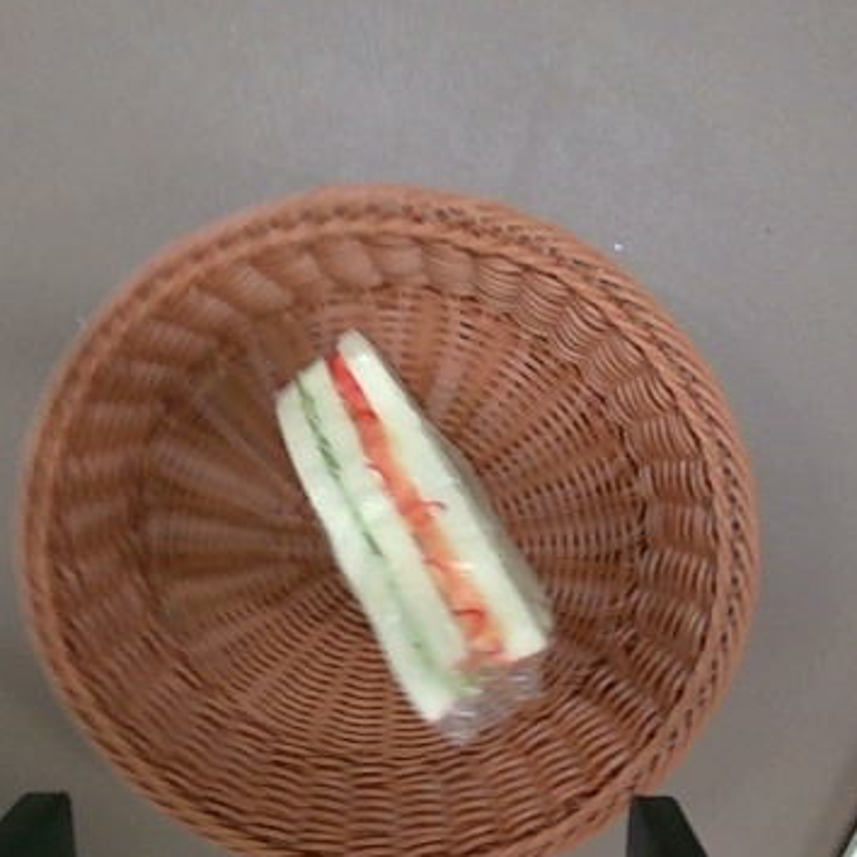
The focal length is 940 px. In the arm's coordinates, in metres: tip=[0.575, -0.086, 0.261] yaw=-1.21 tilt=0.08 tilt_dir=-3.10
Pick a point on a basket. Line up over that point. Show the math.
Basket: at (204, 640)
Spot straight below the gripper: (401, 549)
Error right in the picture ~ -0.095 m
Error up in the picture ~ -0.070 m
Picture right, in the arm's axes = (cos(yaw), sin(yaw)) = (cos(-1.21), sin(-1.21)) = (0.353, -0.936)
Picture up, in the arm's axes = (-sin(yaw), cos(yaw)) = (0.936, 0.353)
Move = error right * picture right + error up * picture up = -0.095 * (0.353, -0.936) + (-0.070) * (0.936, 0.353) = (-0.099, 0.064) m
Goal = tip + move = (0.575, -0.086) + (-0.099, 0.064) = (0.476, -0.022) m
Distance to move = sqrt((-0.099)**2 + 0.064**2) = 0.118 m
Already lined up (within 0.02 m)? 0.118 >= 0.02, so no
